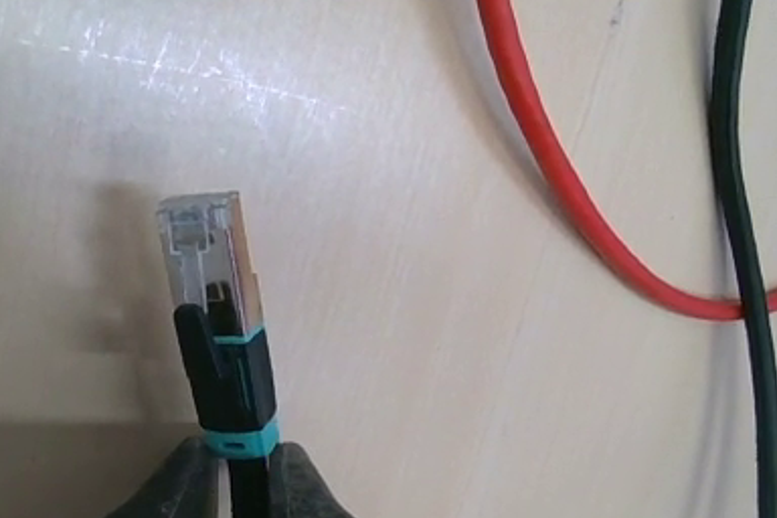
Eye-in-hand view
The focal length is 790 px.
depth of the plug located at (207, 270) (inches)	5
